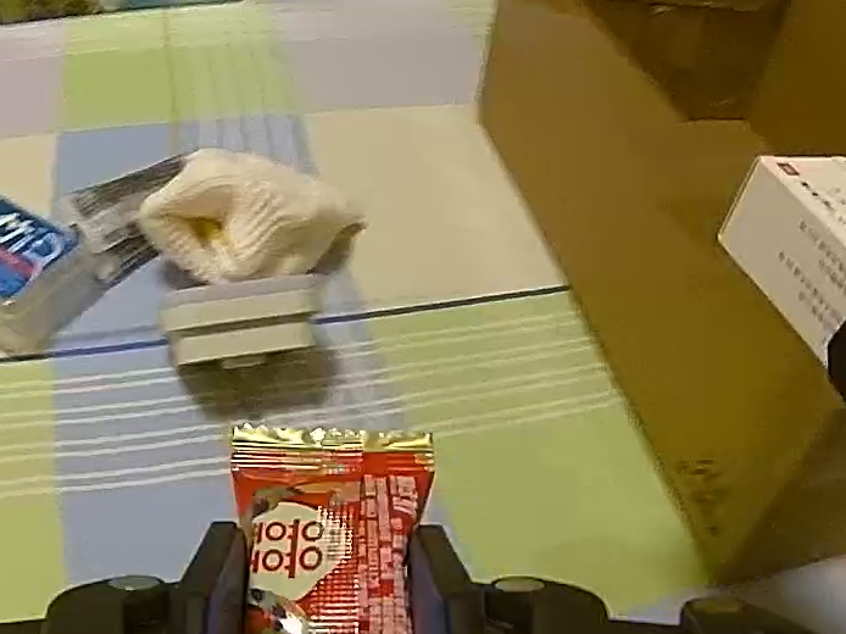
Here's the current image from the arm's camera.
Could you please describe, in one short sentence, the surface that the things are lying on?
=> The things are lying on a checked cloth surface in green, blue and cream.
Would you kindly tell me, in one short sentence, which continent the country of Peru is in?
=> Peru is in South America.
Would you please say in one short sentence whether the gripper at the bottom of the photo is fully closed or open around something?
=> The gripper is partly open, with its fingers on either side of a red packet.
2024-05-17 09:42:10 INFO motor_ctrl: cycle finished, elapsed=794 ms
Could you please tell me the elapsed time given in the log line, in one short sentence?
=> The elapsed time was 794 ms.
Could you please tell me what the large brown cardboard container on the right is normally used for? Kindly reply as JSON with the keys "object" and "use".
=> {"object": "cardboard box", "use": "storing or shipping items"}
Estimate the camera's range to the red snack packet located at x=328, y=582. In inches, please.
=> Approximately 5.9 in
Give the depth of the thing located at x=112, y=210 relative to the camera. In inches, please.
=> Approximately 16.8 in
